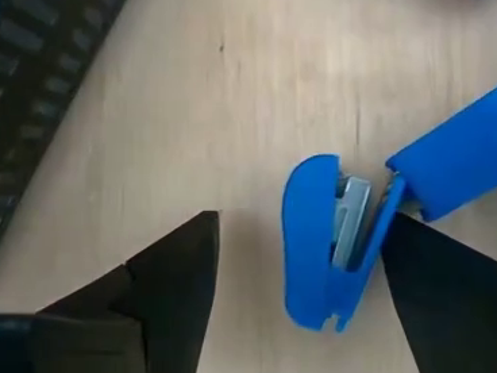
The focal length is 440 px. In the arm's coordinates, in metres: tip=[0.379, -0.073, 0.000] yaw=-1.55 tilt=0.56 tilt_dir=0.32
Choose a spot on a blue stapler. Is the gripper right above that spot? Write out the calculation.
Blue stapler: pixel (326, 246)
Going straight down, the gripper lands at: (299, 230)
Offset right in the image ≈ 0.007 m
Offset up in the image ≈ -0.003 m
Image right, in the arm's axes = (cos(yaw), sin(yaw)) = (cos(-1.55), sin(-1.55)) = (0.021, -1.000)
Image up, in the arm's axes = (-sin(yaw), cos(yaw)) = (1.000, 0.021)
Move = offset right * image right + offset up * image up = 0.007 * (0.021, -1.000) + (-0.003) * (1.000, 0.021) = (-0.003, -0.007) m
Target = tip + move = (0.379, -0.073) + (-0.003, -0.007) = (0.376, -0.080) m
Distance to move = sqrt((-0.003)^2 + (-0.007)^2) = 0.008 m
Lined up (within 0.02 m)? 0.008 < 0.02, so yes
